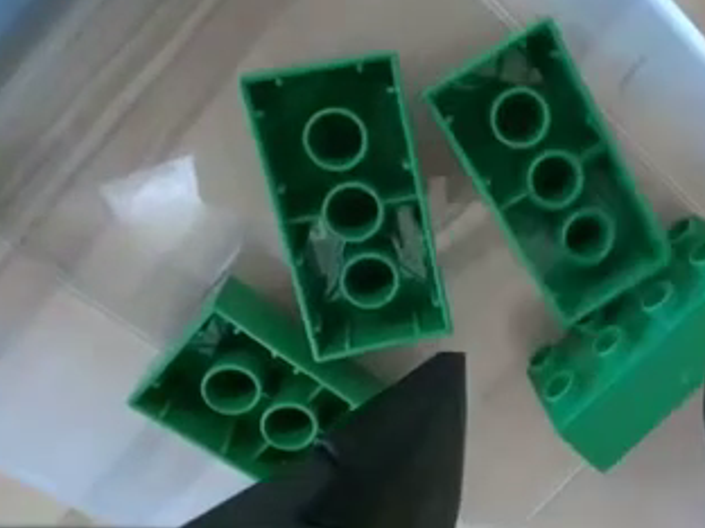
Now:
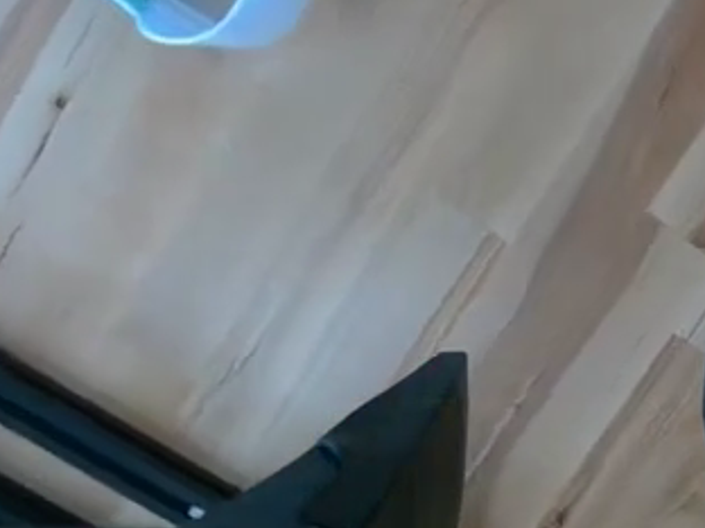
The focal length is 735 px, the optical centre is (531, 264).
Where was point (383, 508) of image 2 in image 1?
on the gripper
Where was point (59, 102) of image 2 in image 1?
out of view
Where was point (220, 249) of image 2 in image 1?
out of view
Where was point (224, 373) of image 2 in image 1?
out of view
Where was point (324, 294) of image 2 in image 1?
out of view
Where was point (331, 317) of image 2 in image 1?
out of view
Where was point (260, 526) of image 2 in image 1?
on the gripper
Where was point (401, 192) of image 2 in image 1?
out of view
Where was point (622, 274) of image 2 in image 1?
out of view
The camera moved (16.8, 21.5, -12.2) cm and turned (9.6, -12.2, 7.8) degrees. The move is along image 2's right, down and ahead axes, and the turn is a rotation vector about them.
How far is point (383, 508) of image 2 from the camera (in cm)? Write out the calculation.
In image 1: it moves with the camera, so can't triangulate
Estimated depth ≈ 6.2 cm
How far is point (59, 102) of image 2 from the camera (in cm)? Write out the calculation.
In image 1: out of view, so can't triangulate
Estimated depth ≈ 32.7 cm
